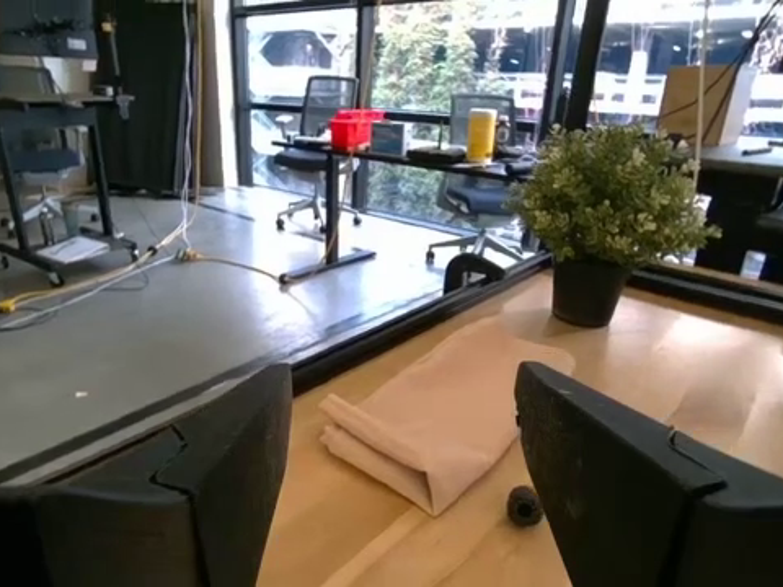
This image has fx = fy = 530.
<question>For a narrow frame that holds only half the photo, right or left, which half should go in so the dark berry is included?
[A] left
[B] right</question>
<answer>B</answer>
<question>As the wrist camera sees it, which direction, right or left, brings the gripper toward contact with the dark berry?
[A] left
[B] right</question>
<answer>B</answer>
